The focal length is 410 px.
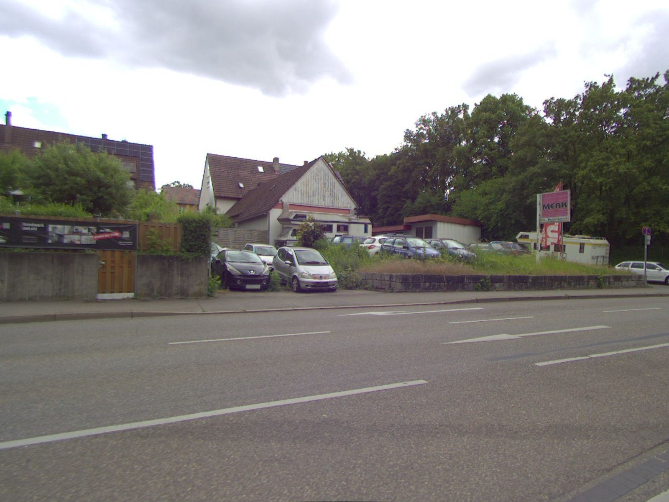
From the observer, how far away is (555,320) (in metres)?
9.52

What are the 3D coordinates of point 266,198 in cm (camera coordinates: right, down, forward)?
(-552, -413, 3358)

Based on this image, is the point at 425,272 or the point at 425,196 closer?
the point at 425,272

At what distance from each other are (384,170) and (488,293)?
48.4 m

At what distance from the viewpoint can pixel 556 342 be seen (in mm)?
7057

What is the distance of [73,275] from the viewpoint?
11225 millimetres

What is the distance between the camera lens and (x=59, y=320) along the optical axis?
27.1 ft

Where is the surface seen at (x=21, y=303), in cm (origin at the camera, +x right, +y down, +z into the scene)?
(-706, 115, 948)

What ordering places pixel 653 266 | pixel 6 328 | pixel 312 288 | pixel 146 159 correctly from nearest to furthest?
pixel 6 328 < pixel 312 288 < pixel 653 266 < pixel 146 159

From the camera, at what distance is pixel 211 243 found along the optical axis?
43.1 ft

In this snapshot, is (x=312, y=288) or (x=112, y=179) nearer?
(x=312, y=288)

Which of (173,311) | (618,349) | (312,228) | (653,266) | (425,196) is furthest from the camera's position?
(425,196)

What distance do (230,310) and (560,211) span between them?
17.1 m

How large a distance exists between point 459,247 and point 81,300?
15383mm

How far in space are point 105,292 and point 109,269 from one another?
0.62 m

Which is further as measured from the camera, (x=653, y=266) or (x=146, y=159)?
(x=146, y=159)

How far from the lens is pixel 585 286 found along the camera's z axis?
62.5 ft

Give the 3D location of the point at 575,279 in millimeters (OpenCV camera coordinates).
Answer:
(11696, 1337, 19693)

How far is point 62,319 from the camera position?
828 centimetres

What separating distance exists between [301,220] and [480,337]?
22.2 meters

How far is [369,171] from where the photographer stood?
196ft

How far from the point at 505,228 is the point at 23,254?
1475 inches

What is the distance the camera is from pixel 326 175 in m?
33.2
